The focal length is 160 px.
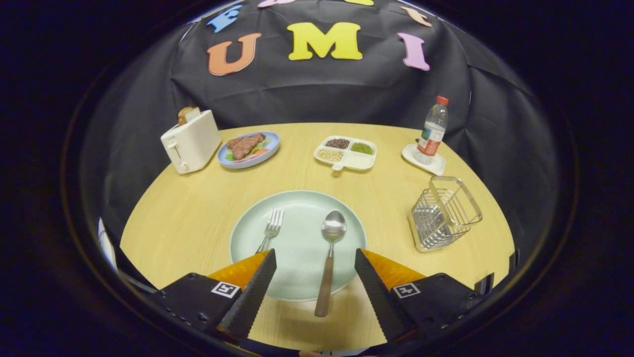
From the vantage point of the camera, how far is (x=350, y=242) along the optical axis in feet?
0.728

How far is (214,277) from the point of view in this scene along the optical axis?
0.227 ft

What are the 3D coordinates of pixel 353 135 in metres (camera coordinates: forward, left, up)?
(0.546, -0.117, 0.197)

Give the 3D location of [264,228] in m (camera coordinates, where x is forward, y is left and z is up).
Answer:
(0.243, 0.095, -0.087)

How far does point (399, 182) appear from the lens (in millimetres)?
338

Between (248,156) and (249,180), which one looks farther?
(248,156)

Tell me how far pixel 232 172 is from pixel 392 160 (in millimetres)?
440

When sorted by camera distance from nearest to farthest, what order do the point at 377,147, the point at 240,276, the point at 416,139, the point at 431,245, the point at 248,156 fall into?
the point at 240,276, the point at 431,245, the point at 248,156, the point at 377,147, the point at 416,139

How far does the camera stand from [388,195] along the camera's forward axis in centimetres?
30.8

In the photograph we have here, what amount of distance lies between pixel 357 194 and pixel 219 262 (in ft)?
0.975

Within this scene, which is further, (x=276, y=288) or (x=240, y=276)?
(x=276, y=288)

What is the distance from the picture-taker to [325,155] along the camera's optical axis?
1.332 ft

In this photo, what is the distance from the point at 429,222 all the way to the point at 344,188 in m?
0.184

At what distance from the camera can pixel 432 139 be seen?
0.336 meters

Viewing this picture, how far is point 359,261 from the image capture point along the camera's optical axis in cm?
12.9

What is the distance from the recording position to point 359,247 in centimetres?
20.8

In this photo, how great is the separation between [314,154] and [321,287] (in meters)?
0.347

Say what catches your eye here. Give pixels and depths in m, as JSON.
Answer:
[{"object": "spoon", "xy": [330, 258], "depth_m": 0.200}]
